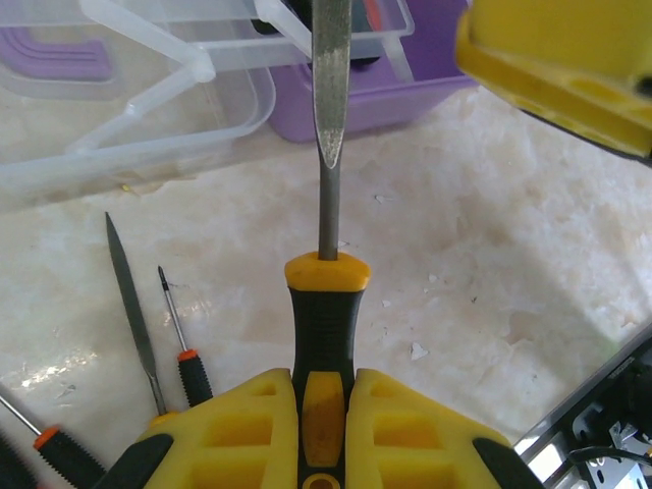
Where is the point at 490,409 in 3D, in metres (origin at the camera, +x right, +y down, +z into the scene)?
(0.131, 0.124, 0.305)

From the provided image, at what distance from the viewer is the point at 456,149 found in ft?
1.14

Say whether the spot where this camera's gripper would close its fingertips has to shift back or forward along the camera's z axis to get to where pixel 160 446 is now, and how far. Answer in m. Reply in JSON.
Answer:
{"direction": "back", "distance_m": 0.034}

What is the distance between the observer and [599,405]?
34.5cm

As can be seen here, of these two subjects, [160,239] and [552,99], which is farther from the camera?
[160,239]

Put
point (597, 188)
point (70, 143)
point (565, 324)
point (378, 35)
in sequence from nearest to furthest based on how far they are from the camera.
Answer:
point (378, 35), point (70, 143), point (565, 324), point (597, 188)

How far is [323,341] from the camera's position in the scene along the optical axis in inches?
3.12

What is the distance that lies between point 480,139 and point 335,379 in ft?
1.11

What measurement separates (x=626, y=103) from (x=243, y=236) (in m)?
0.21

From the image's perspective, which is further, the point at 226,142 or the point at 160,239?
the point at 226,142

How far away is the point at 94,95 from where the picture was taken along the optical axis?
0.23 metres

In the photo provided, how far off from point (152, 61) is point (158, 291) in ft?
0.48

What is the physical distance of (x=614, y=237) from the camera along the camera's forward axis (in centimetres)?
41.6

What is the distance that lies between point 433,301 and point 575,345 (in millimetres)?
161

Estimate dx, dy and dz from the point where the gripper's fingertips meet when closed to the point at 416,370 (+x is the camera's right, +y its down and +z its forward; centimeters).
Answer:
(6.8, 5.3, 19.1)

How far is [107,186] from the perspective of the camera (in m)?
0.23

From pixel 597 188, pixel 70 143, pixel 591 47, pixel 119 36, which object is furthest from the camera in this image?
pixel 597 188

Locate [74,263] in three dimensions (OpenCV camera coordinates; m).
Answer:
(-0.131, 0.008, 0.212)

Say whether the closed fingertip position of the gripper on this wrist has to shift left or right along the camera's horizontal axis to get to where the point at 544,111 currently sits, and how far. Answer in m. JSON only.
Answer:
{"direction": "right", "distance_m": 0.063}

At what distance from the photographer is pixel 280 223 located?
26.6 centimetres

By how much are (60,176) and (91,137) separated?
2.8 centimetres

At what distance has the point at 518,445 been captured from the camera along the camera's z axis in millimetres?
309

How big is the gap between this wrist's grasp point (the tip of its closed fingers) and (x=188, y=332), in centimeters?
15.6

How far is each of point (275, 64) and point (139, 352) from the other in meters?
0.17

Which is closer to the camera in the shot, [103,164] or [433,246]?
[103,164]

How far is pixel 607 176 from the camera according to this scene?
0.43 metres

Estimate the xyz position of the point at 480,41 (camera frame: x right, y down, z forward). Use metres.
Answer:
(0.034, -0.044, 0.085)
